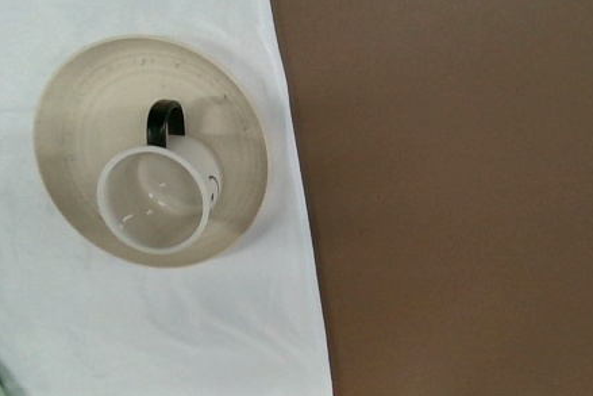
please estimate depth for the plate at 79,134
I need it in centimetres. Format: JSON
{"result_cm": 50.7}

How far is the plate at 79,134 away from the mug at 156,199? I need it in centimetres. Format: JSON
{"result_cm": 9.4}

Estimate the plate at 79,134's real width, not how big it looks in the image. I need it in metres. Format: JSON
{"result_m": 0.225}

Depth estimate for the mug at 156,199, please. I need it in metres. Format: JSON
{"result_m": 0.532}

